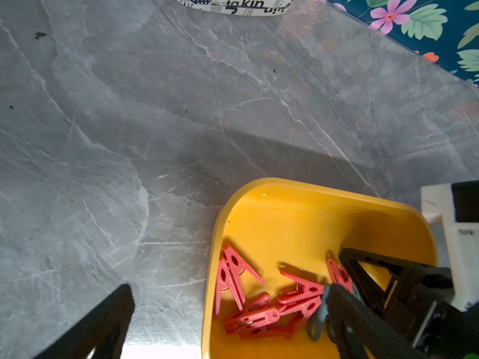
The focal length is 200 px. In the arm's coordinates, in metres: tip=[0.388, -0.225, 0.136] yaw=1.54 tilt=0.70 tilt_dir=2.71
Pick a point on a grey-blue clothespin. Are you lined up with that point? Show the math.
Grey-blue clothespin: at (317, 320)
Spot straight below the gripper: (210, 265)
Offset right in the picture ≈ 0.131 m
Offset up in the picture ≈ -0.073 m
Picture right, in the arm's axes = (cos(yaw), sin(yaw)) = (cos(1.54), sin(1.54)) = (0.031, 1.000)
Picture up, in the arm's axes = (-sin(yaw), cos(yaw)) = (-1.000, 0.031)
Move = offset right * picture right + offset up * picture up = 0.131 * (0.031, 1.000) + (-0.073) * (-1.000, 0.031) = (0.077, 0.129) m
Target = tip + move = (0.388, -0.225) + (0.077, 0.129) = (0.465, -0.096) m
Length of the move = sqrt(0.077^2 + 0.129^2) = 0.150 m
Lined up (within 0.02 m)? 0.150 >= 0.02, so no
